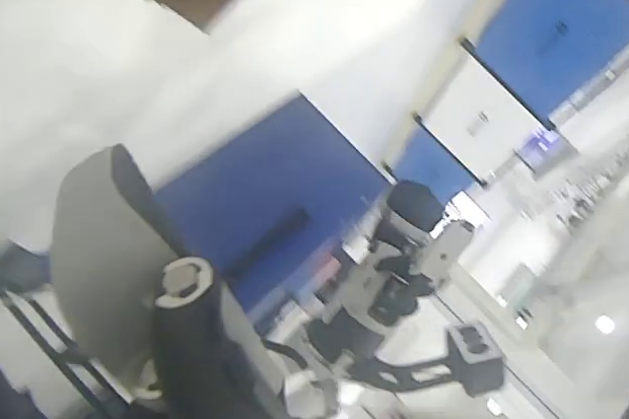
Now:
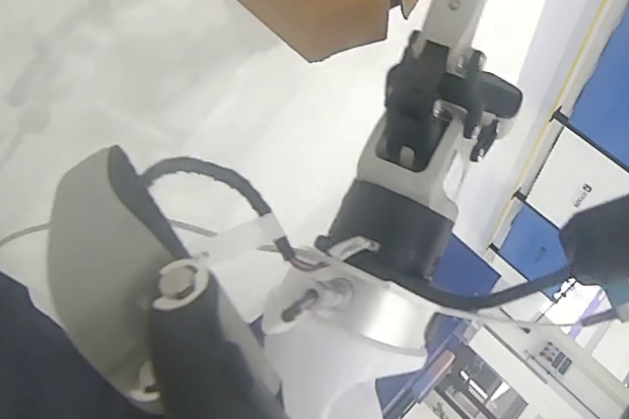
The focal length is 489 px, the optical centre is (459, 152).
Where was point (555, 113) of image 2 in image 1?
[461, 39]
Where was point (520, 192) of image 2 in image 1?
[417, 114]
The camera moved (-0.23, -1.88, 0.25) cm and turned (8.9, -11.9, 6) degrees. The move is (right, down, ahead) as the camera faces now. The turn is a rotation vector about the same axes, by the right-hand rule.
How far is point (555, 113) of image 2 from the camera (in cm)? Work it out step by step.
Match in image 1: (461, 39)
Lens distortion: small
With the camera's turn undone = (461, 39) rotated by (-8.9, 11.9, -6) degrees = (555, 111)
Parallax in y = 111 - 113 = -2 px, too small to triangulate
Estimated depth ≈ 444.3 cm
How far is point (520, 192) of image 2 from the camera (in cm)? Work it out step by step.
Match in image 1: (417, 114)
Lens distortion: small
With the camera's turn undone = (417, 114) rotated by (-8.9, 11.9, -6) degrees = (519, 190)
Parallax in y = 190 - 192 = -2 px, too small to triangulate
Estimated depth ≈ 547.2 cm
